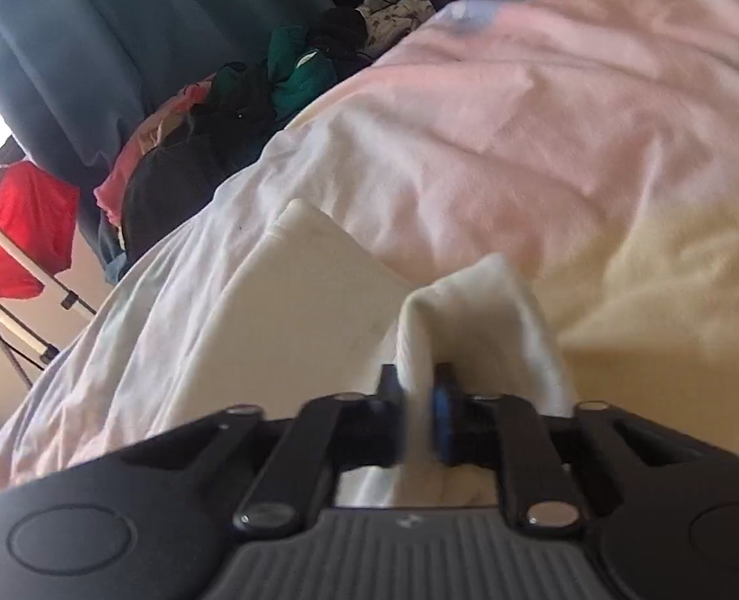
the point at (56, 394) camera depth (inches) = 14.8
farther one between the point at (161, 383) and the point at (664, 338) = point at (161, 383)
Euclidean distance the point at (423, 86) to the point at (712, 228) (inches) = 8.7
more distant of the point at (712, 228) / the point at (177, 356) = point at (177, 356)
camera depth of the point at (504, 452) (inches) = 3.0
sensor-to-point at (423, 86) distance (inches) = 12.4
